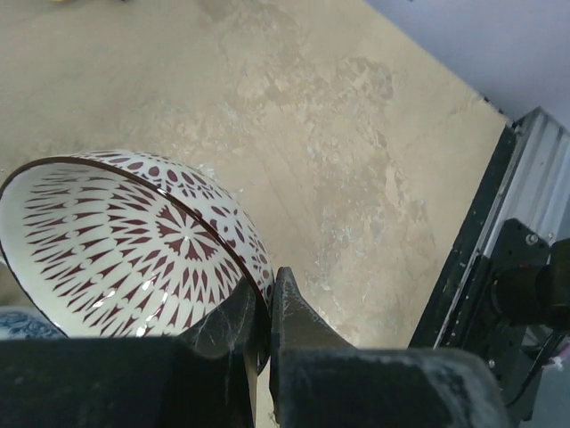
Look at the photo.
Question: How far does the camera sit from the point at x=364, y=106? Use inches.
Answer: Looks like 17.1 in.

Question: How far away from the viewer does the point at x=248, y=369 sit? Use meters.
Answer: 0.074 m or so.

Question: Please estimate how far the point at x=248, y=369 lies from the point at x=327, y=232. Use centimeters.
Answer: That's roughly 30.7 cm.

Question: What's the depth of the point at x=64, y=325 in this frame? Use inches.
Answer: 5.9 in or so.

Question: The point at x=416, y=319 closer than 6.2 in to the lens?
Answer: no

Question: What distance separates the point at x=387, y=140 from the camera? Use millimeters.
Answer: 432 mm.

